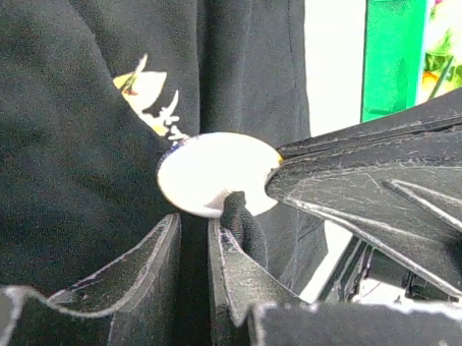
- distance from fingertips to the black cloth at (x=21, y=157) (mm): 63
- Euclidean distance to the disc from fingertips (mm): 35
